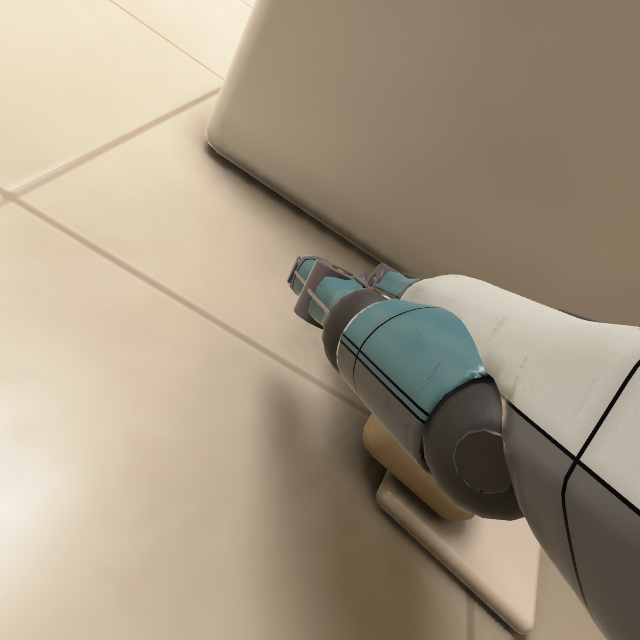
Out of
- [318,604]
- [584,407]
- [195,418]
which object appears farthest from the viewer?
[195,418]

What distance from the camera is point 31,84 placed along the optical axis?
30.1 cm

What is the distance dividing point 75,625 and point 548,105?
1.144 ft

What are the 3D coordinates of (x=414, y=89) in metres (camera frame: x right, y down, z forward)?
(0.062, -0.150, 0.297)

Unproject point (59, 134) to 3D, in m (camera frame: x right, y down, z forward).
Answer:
(-0.162, -0.116, 0.284)

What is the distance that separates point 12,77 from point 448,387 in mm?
346

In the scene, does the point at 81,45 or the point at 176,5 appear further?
the point at 176,5

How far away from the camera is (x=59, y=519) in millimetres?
159

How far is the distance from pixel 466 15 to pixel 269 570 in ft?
1.021

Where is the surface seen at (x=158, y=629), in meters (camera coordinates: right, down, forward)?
(-0.054, 0.104, 0.154)

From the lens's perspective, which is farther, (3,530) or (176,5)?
(176,5)

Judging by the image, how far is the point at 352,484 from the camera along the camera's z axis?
232 mm

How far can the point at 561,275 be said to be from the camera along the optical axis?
0.349 metres

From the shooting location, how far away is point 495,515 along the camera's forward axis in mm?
92

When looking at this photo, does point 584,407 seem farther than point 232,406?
No

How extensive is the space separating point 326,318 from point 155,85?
1.115 feet

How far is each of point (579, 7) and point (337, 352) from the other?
0.851 ft

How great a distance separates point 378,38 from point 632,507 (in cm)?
30.0

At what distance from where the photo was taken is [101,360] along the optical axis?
204 millimetres

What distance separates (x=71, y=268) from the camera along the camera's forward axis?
22.6 centimetres

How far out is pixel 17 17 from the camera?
342 mm

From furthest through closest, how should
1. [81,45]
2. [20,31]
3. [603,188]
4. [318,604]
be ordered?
[81,45]
[20,31]
[603,188]
[318,604]

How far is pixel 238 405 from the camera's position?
0.226 metres
